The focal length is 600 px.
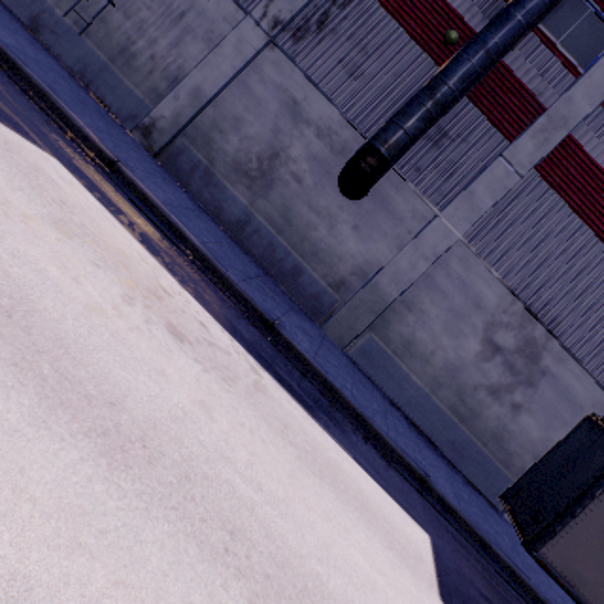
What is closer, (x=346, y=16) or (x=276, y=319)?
(x=276, y=319)

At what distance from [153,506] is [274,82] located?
14853mm

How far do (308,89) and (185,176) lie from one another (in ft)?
14.7

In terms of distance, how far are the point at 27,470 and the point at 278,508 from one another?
3442 millimetres

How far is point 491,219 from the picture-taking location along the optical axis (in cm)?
1752

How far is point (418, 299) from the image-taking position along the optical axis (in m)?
18.0

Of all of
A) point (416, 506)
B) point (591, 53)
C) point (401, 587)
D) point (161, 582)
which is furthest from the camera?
point (591, 53)

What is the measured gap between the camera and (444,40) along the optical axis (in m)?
17.1

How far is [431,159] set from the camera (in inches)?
692

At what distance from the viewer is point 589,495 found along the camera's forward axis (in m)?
10.6

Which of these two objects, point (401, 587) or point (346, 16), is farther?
point (346, 16)

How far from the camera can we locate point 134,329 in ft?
27.4

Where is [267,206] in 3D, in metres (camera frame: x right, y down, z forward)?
(-0.93, -2.88, 18.26)

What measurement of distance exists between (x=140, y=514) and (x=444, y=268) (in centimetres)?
1394

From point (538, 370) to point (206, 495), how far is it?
1397cm

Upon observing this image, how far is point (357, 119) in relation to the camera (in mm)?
17720

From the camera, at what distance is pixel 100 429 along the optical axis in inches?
235

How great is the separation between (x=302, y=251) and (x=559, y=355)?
8417 mm

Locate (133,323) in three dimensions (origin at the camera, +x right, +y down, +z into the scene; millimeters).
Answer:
(-2202, 277, 8455)

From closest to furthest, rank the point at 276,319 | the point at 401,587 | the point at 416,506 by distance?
the point at 401,587
the point at 416,506
the point at 276,319

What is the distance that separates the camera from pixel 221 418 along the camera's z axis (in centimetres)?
828

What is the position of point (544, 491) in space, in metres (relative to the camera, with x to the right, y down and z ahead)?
(5.00, 3.86, 11.90)
